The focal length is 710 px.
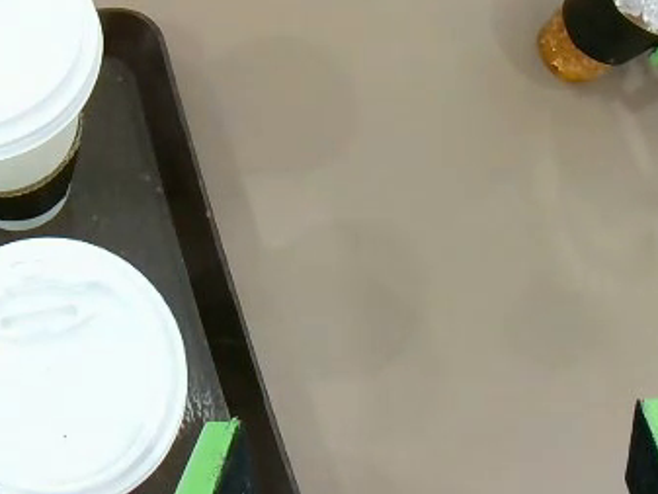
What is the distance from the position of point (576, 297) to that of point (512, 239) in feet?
0.215

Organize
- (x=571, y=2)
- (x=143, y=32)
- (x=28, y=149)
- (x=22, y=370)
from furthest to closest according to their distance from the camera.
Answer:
(x=571, y=2)
(x=143, y=32)
(x=28, y=149)
(x=22, y=370)

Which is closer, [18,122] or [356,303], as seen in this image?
[18,122]

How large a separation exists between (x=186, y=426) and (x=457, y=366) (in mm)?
174

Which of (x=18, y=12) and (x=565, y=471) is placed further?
(x=565, y=471)

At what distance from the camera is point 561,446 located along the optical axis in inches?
17.82

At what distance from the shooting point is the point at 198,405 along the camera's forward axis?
38.7cm

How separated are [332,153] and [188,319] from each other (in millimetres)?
141

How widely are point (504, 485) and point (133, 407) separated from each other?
0.294m

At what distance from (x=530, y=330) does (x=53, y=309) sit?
1.097 feet

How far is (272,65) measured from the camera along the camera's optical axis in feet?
1.478

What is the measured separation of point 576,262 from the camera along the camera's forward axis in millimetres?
488

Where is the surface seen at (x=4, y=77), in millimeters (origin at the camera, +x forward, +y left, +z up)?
(223, 113, 58)

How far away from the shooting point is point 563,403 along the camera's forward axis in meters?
0.459

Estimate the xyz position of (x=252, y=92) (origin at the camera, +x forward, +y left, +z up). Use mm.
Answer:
(442, 49, 98)

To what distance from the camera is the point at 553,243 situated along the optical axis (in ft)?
1.593

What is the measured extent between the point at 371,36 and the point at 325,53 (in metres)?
0.040

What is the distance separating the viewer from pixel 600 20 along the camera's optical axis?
44.3 centimetres

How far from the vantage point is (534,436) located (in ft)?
1.468

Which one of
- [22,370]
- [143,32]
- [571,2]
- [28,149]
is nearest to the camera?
[22,370]

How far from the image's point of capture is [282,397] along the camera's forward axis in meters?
0.405

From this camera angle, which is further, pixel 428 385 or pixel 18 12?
pixel 428 385

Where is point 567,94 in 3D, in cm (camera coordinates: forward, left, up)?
(52.1, -18.5, 11.7)
